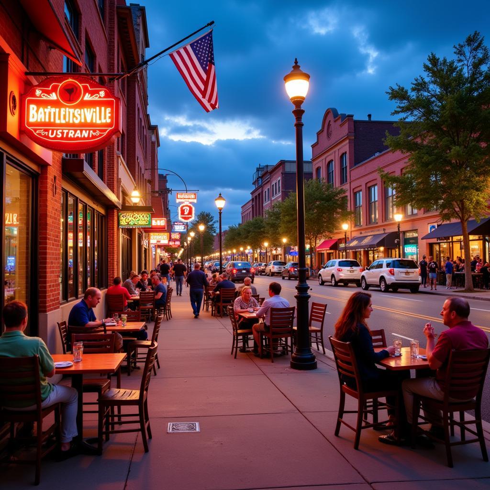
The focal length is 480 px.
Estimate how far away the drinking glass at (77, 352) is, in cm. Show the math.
Opposite edges: (77, 341), (77, 362)
Physical size ≈ 21.5 cm
Size in the image = 362 − 341 = 21 px
Distance = focal length × physical size ÷ size in the image = 480 × 21.5 ÷ 21 = 491.4 cm
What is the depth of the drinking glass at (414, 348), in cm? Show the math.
Opposite edges: (414, 340), (414, 357)
Physical size ≈ 18.6 cm
Size in the image = 357 − 340 = 17 px
Distance = focal length × physical size ÷ size in the image = 480 × 18.6 ÷ 17 = 525.2 cm
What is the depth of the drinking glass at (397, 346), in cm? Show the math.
Opposite edges: (397, 339), (397, 356)
Physical size ≈ 18.3 cm
Size in the image = 356 − 339 = 17 px
Distance = focal length × physical size ÷ size in the image = 480 × 18.3 ÷ 17 = 516.7 cm
